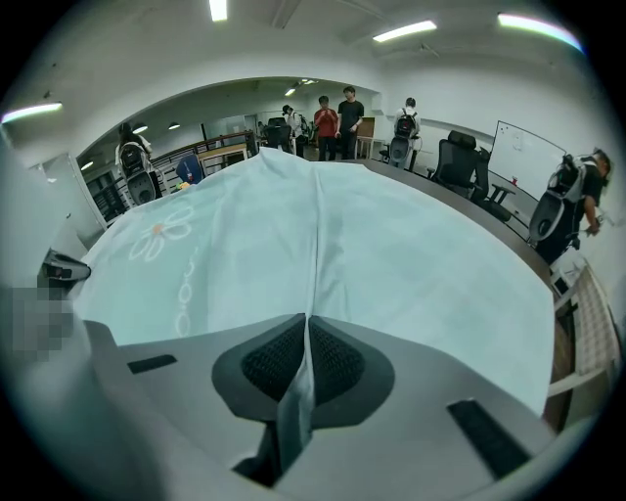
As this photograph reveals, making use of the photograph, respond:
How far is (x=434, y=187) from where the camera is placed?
1.275 feet

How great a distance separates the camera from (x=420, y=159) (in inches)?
110.08

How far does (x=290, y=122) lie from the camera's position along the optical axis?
2719 millimetres

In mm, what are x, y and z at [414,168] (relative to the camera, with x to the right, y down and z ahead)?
(2632, -1959, 3042)

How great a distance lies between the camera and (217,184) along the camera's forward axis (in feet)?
1.245

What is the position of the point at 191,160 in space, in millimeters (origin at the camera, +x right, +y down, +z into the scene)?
(-1684, -1206, 1583)

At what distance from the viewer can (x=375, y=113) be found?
320.3 cm

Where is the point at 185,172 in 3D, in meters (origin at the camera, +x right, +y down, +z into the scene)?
(-1.811, -1.066, 1.634)

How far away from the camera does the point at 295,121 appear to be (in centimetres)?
273.9

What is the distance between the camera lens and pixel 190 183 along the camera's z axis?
168.4 cm

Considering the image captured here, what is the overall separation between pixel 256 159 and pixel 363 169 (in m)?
0.362

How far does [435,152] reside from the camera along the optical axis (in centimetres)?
237.5

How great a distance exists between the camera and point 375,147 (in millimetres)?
3660
